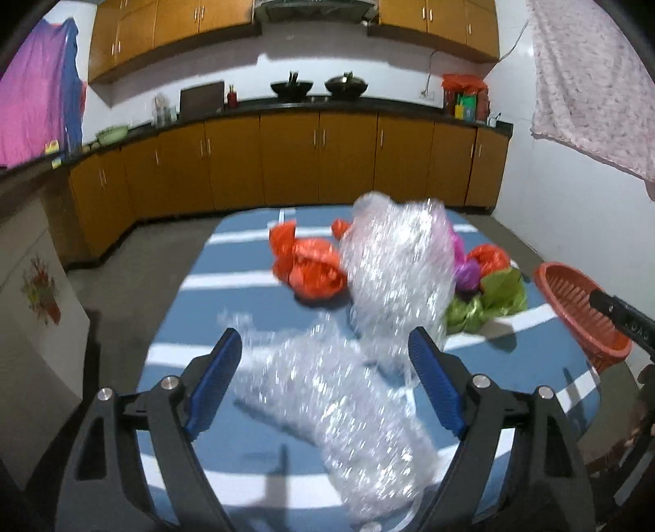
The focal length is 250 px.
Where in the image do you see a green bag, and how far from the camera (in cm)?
(491,299), 23.6 cm

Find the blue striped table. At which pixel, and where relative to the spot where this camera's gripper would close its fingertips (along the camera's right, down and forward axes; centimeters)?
(246, 254), offset (-13.0, -5.5, 26.3)

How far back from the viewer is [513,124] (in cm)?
137.0

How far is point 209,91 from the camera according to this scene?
1.567 meters

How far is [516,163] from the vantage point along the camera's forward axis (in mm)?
1460

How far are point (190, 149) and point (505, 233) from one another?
2.442m

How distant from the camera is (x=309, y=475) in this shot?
0.454 ft

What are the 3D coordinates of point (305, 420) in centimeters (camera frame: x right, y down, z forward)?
(-1.7, 11.9, 16.8)

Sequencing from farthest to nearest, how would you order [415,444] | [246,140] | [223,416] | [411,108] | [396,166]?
[411,108] → [396,166] → [246,140] → [223,416] → [415,444]

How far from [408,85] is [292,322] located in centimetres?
232.7

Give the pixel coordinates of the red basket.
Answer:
(581,311)

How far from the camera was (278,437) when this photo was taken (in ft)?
0.544

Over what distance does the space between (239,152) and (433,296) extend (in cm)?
163.0

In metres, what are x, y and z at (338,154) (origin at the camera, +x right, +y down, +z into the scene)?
(0.081, -0.742, 1.558)

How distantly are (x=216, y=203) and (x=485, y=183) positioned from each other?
213.0cm

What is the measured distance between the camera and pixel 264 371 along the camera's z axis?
0.192 m

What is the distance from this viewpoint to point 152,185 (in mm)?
1497

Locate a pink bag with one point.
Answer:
(458, 246)

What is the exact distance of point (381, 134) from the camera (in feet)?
4.892

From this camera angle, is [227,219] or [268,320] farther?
[227,219]

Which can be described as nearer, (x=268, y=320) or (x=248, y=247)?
(x=268, y=320)

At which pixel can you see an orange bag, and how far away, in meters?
[315,266], 0.285 meters
